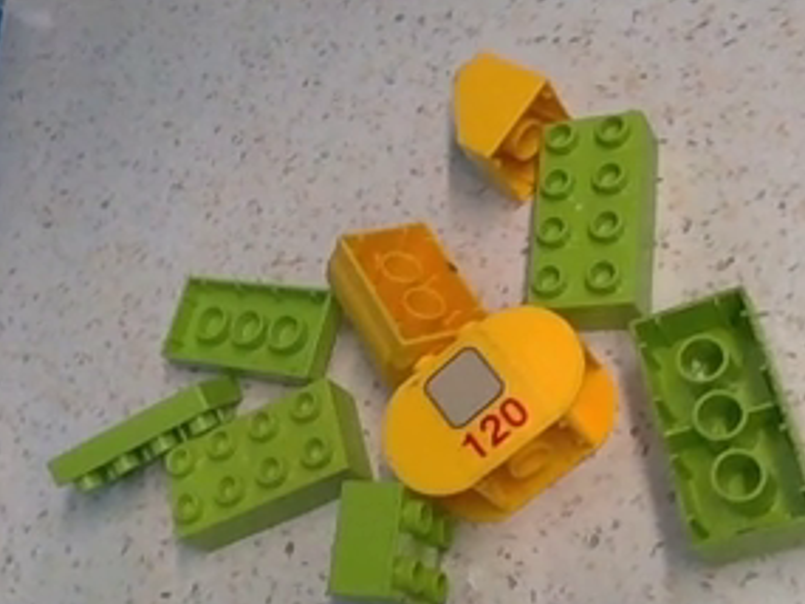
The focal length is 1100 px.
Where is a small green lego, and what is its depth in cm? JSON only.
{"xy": [272, 464], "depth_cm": 34.2}
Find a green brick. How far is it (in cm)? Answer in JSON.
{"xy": [744, 484], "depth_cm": 27.5}
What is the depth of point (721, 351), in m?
0.287
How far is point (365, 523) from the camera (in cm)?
30.4
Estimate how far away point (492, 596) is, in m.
0.309
